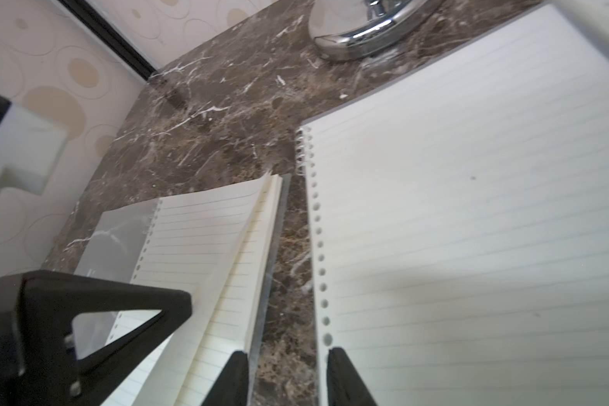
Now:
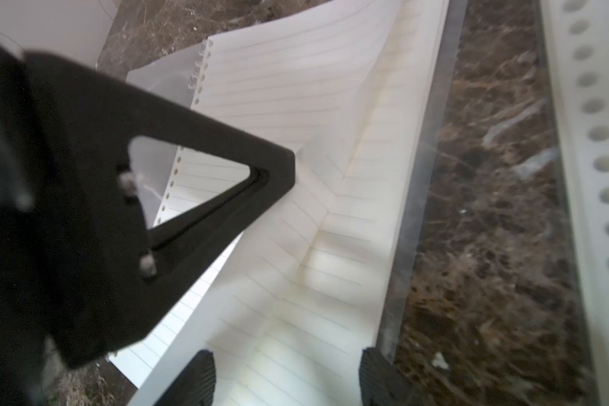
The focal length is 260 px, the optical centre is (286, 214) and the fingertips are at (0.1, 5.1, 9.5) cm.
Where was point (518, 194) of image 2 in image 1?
[302, 302]
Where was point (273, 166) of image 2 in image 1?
[173, 306]
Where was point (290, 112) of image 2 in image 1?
[204, 252]
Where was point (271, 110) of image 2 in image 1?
[189, 252]
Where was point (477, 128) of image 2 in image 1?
[288, 265]
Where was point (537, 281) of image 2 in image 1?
[308, 352]
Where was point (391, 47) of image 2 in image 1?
[253, 218]
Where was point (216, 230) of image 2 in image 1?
[129, 355]
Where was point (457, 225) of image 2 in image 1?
[279, 322]
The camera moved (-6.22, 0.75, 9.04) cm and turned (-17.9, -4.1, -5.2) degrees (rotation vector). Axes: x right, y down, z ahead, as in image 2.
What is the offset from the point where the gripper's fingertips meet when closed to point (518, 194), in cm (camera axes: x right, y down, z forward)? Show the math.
In image 1: (302, 302)
Lens distortion: small
Corrected for the turn = (302, 302) rotated by (17.9, 4.1, 5.2) degrees = (315, 220)
Disparity in x = 315 - 518 = -203 px
Pixels from centre = 315 - 286 = 29 px
Depth = (focal length * move right - pixels from centre * move ahead) / disparity = (260 * (-6.22) - 29 * 9.04) / (-203) = (-1617.2 - 262.16) / (-203) = -1879.36 / (-203) = 9.3 cm
Right of the camera = (x - centre x) * depth / focal length = (518 - 286) * 9.3 / 260 = 8.3 cm
Down from the camera = (y - centre y) * depth / focal length = (194 - 214) * 9.3 / 260 = -0.7 cm
From the fingertips = (right, down, depth) - fingertips = (8.3, -0.7, 9.3) - (0.1, 5.1, 9.5) = (8.2, -5.8, -0.2) cm
Is that point where the fingertips would close? no
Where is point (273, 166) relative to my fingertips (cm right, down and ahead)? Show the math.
In image 1: (173, 306)
Lens distortion: small
Corrected for the turn = (173, 306) rotated by (17.9, 4.1, 5.2) degrees = (196, 211)
Disparity in x = 196 - 273 = -77 px
Pixels from centre = 196 - 286 = -90 px
Depth = (focal length * move right - pixels from centre * move ahead) / disparity = (260 * (-6.22) - (-90) * 9.04) / (-77) = (-1617.2 - (-813.6)) / (-77) = -803.6 / (-77) = 10.4 cm
Right of the camera = (x - centre x) * depth / focal length = (273 - 286) * 10.4 / 260 = -0.5 cm
Down from the camera = (y - centre y) * depth / focal length = (166 - 214) * 10.4 / 260 = -1.9 cm
From the fingertips = (right, down, depth) - fingertips = (-0.5, -1.9, 10.4) - (0.1, 5.1, 9.5) = (-0.6, -7.0, 0.9) cm
Is that point where the fingertips would close? no
